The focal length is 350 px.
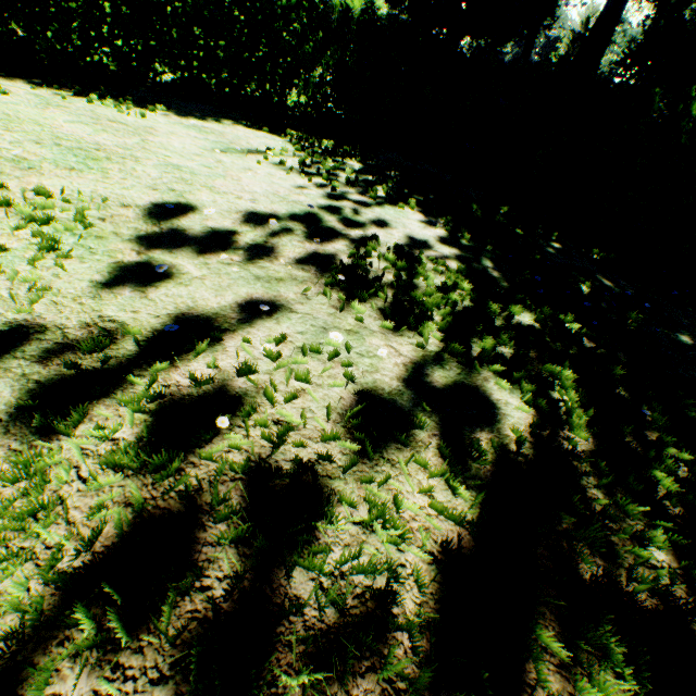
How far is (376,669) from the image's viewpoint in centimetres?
107

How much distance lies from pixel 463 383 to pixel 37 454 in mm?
2061

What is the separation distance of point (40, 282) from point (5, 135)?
2.44 meters

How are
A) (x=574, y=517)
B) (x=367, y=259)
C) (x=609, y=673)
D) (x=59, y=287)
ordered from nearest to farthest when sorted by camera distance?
(x=609, y=673), (x=574, y=517), (x=59, y=287), (x=367, y=259)

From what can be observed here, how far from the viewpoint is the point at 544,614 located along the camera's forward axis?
1288mm

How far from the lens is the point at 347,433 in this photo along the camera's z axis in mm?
1676

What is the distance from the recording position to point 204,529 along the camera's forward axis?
1260 millimetres

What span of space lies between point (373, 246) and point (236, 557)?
9.07 ft

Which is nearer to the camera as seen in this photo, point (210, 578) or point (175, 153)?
point (210, 578)

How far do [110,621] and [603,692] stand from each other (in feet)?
5.13

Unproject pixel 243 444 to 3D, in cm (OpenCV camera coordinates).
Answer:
(-45, 42, 150)

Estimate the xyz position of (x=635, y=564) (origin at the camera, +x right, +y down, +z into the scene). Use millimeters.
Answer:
(1187, 896, 1437)

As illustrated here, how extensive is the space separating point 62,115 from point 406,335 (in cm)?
489

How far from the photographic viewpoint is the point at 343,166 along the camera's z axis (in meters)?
5.63

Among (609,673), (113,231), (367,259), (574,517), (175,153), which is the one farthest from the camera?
(175,153)

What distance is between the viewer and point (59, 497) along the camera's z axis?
1.24 m

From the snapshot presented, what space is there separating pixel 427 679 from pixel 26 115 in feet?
19.1

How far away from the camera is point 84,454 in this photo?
1.38 meters

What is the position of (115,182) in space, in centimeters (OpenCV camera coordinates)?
(-211, -151, 317)

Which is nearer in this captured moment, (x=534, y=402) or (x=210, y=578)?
(x=210, y=578)

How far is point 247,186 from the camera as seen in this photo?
3.83 meters

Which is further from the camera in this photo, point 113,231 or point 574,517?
point 113,231

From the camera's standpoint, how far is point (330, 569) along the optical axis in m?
1.24
